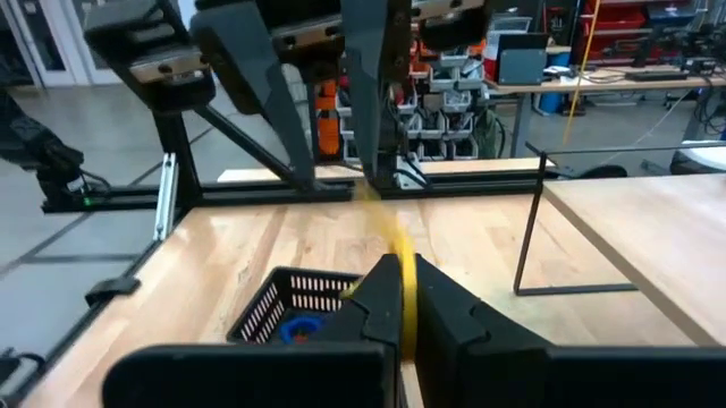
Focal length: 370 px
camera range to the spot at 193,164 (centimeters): 65.8
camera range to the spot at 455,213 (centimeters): 62.3
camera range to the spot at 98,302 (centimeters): 46.1
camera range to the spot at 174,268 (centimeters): 51.8
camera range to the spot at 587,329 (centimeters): 38.8
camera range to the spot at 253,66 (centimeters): 14.9
